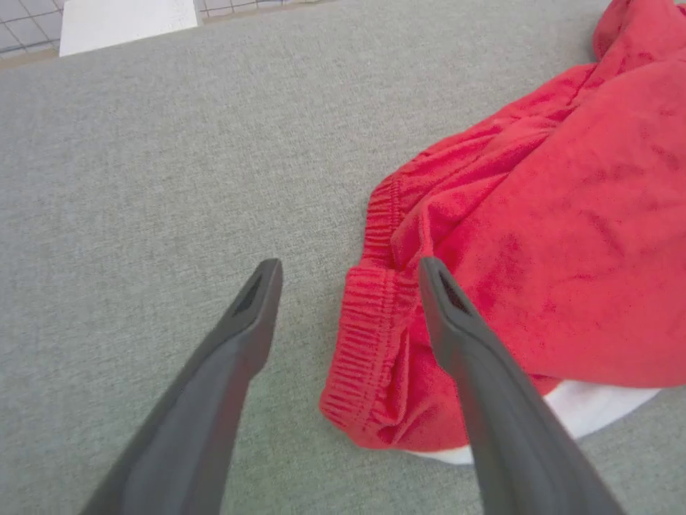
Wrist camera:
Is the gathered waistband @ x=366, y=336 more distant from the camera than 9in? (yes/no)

no

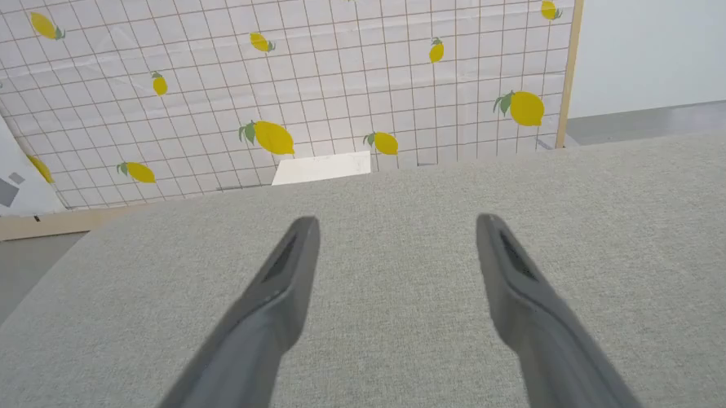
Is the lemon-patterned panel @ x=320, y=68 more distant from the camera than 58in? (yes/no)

no

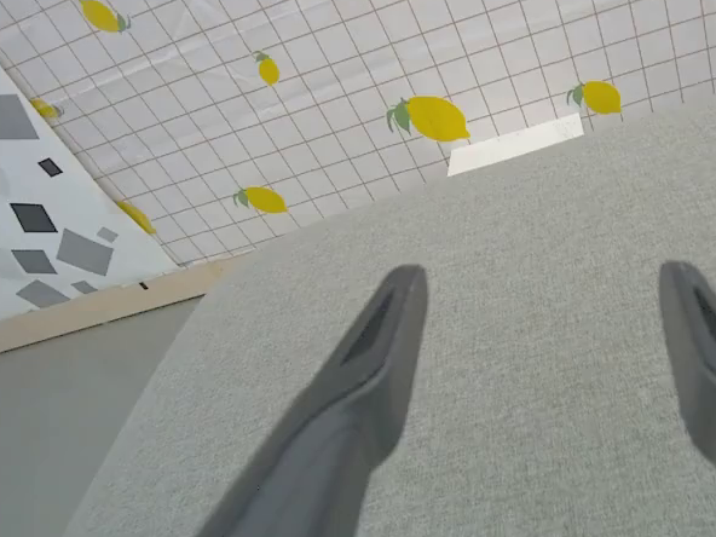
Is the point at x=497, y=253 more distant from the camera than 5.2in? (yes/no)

yes

